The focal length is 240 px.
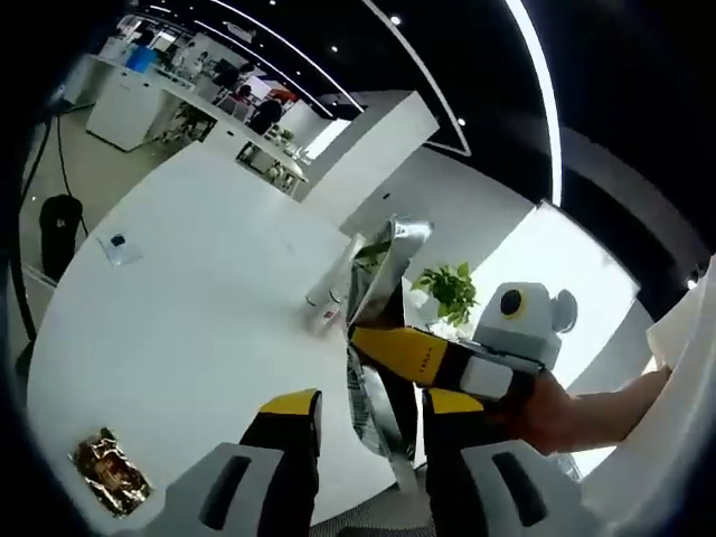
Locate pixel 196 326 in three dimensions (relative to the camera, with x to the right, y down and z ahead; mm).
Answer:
(-212, 53, 230)

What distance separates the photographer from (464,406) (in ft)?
0.276

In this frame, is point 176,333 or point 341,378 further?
point 341,378

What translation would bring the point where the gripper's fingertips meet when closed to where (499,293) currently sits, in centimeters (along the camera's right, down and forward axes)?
(11.3, -4.1, 5.5)

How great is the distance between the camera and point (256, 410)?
0.709 feet

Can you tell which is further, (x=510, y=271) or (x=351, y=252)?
(x=510, y=271)

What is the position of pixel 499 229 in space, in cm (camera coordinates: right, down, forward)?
(163.7, -66.1, 260.6)

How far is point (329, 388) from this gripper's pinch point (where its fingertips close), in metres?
0.247

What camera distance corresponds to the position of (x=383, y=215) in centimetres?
361.7

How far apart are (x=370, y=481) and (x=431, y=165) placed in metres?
4.037

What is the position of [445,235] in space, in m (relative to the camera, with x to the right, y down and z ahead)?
(1.009, -0.620, 2.971)

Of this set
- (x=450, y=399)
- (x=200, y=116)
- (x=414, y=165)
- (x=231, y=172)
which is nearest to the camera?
(x=450, y=399)

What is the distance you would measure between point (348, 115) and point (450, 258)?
4.206 meters

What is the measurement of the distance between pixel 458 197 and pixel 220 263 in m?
3.307

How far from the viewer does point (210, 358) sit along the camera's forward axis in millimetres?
217

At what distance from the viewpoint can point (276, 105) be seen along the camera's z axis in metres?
3.107

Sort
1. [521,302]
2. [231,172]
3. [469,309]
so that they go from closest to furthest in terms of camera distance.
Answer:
1. [521,302]
2. [231,172]
3. [469,309]

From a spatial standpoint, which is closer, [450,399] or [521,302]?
[450,399]

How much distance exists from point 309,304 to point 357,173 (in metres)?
2.775

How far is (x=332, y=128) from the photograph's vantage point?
4.831m

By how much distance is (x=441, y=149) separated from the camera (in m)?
3.436

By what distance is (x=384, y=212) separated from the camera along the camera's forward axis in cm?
363.1

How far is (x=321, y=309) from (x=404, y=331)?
31.1 cm

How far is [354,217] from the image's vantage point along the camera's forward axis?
394.1cm

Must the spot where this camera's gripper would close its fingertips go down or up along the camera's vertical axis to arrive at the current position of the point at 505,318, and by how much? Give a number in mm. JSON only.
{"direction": "up", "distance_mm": 22}

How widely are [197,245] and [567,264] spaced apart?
3.075m

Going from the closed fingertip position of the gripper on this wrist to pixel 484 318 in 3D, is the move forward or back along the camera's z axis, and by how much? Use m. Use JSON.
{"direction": "forward", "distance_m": 0.061}
